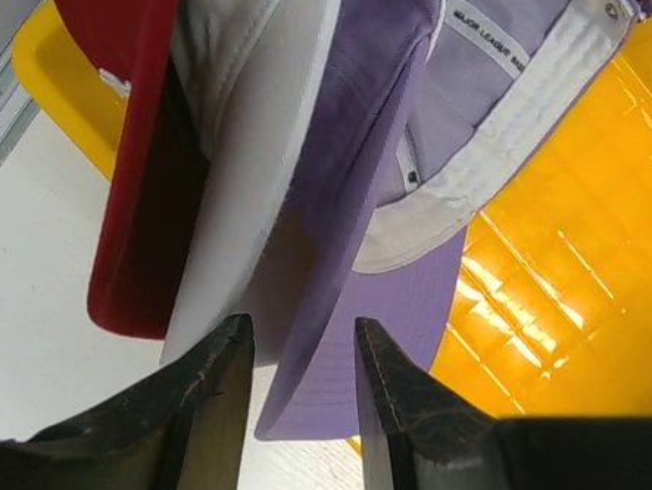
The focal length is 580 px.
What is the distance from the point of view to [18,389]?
0.33 m

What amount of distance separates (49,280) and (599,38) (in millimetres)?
317

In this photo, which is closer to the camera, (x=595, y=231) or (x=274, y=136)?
(x=274, y=136)

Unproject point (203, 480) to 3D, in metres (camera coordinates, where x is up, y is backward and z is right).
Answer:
(-0.036, -0.088, -0.019)

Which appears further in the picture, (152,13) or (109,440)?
(152,13)

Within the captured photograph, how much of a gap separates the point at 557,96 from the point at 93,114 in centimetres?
22.7

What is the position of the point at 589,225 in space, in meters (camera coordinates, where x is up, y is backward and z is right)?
(0.010, -0.314, 0.143)

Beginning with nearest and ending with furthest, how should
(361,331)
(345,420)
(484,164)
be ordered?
(361,331) < (345,420) < (484,164)

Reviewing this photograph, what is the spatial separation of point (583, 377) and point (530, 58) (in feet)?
0.58

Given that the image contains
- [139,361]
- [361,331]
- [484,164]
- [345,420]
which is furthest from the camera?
[139,361]

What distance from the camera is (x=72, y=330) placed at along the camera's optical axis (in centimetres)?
32.5

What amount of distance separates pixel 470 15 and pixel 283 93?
0.638ft

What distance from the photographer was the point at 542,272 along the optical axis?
0.32 meters

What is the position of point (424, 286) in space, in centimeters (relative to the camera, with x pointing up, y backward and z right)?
(-2.0, -28.0, 4.8)

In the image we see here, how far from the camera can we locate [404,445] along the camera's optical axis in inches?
2.72

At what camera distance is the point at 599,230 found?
0.31 m

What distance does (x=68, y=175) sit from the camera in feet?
1.04

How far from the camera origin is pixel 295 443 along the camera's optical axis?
1.081 feet

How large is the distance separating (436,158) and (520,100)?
5.1 centimetres

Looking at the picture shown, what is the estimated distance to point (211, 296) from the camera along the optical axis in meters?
0.15

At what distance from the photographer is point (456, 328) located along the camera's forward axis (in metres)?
0.32

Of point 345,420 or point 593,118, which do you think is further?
point 593,118

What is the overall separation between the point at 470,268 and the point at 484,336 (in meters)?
0.04
